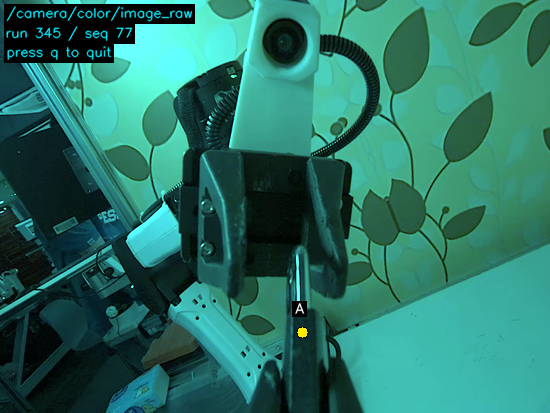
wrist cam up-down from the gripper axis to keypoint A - 1.3 cm up
